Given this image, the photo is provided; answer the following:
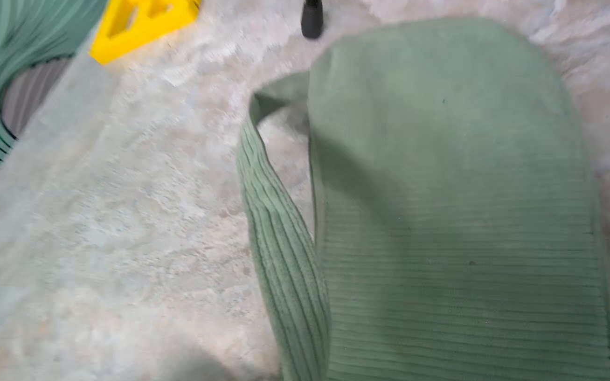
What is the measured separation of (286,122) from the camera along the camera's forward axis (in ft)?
0.77

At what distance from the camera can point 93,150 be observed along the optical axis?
31.7 centimetres

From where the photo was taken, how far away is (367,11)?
0.780ft

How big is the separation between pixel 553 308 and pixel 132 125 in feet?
1.12

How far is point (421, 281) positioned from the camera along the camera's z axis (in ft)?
0.53

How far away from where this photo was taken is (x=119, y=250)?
26.3cm

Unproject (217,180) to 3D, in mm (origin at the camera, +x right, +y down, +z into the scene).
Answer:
(-68, -7, 246)

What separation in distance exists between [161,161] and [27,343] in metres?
0.19

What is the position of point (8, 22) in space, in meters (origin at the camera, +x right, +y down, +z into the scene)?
(-0.339, -0.179, 0.360)

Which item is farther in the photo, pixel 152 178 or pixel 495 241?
pixel 152 178

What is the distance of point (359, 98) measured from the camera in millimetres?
207

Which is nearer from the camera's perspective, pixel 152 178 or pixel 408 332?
pixel 408 332

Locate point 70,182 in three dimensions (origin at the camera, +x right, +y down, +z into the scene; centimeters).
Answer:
(-23.5, -0.8, 31.6)

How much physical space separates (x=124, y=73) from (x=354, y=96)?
0.865 feet

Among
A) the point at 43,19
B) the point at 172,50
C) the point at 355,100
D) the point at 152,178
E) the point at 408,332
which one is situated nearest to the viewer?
the point at 408,332

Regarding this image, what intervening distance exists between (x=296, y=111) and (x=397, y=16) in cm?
9.6

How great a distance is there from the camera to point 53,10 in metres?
0.39

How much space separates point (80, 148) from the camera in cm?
32.6

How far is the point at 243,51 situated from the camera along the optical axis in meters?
0.28

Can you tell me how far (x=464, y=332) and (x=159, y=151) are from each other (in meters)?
0.26

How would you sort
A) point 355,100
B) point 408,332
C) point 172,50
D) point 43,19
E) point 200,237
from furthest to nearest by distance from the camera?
point 43,19
point 172,50
point 200,237
point 355,100
point 408,332

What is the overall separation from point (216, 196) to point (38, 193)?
9.02 inches

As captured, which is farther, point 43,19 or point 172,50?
point 43,19
